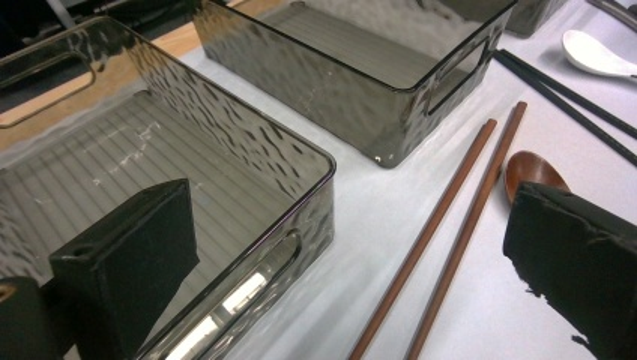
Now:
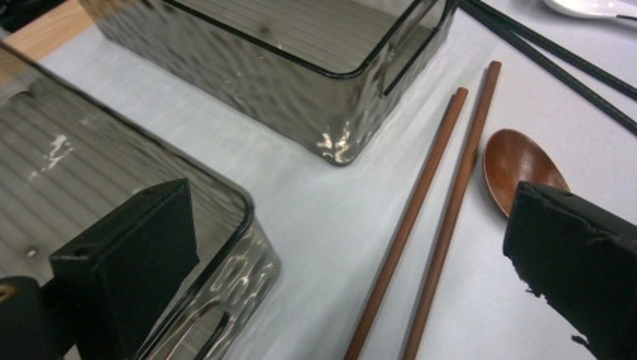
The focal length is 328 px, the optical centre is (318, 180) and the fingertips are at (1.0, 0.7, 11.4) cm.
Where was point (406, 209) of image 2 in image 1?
[438, 204]
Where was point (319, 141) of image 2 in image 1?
[372, 145]
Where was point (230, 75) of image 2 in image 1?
[309, 89]
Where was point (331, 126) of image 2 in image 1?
[385, 132]
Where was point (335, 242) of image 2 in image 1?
[378, 223]
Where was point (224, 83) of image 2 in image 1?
[302, 95]
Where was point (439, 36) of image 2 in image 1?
[475, 78]
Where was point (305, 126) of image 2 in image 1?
[363, 132]
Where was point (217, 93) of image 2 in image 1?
[292, 104]
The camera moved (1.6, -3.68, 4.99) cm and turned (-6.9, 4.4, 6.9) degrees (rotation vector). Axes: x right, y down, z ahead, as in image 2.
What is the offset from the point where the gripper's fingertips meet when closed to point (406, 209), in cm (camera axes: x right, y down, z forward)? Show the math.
Same point in image 1: (438, 204)
Lens distortion: small
Corrected for the turn = (438, 204) rotated by (6.9, -4.4, -6.9) degrees = (410, 152)
Shift in y = 152 - 209 = -57 px
Pixels from centre = 152 - 180 = -28 px
Depth = (focal length * move down - pixels from centre * move ahead) / shift = (328 * (-3.68) - (-28) * 4.99) / (-57) = (-1207.04 - (-139.72)) / (-57) = -1067.32 / (-57) = 18.7 cm
Right of the camera = (x - centre x) * depth / focal length = (406 - 318) * 18.7 / 328 = 5.0 cm
Down from the camera = (y - centre y) * depth / focal length = (209 - 180) * 18.7 / 328 = 1.7 cm
Offset = (right, down, depth) - fingertips = (5.0, 1.7, 18.7) - (1.0, 0.7, 11.4) = (4.0, 1.0, 7.3) cm
Between the fingers? no
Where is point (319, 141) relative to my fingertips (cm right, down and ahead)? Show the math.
Same point in image 1: (372, 145)
Lens distortion: small
Corrected for the turn = (372, 145) rotated by (6.9, -4.4, -6.9) degrees = (340, 100)
Shift in y = 100 - 141 = -41 px
Pixels from centre = 100 - 180 = -80 px
Depth = (focal length * move down - pixels from centre * move ahead) / shift = (328 * (-3.68) - (-80) * 4.99) / (-41) = (-1207.04 - (-399.2)) / (-41) = -807.84 / (-41) = 19.7 cm
Right of the camera = (x - centre x) * depth / focal length = (319 - 318) * 19.7 / 328 = 0.1 cm
Down from the camera = (y - centre y) * depth / focal length = (141 - 180) * 19.7 / 328 = -2.3 cm
Offset = (right, down, depth) - fingertips = (0.1, -2.3, 19.7) - (1.0, 0.7, 11.4) = (-0.9, -3.0, 8.3) cm
Between the fingers? no
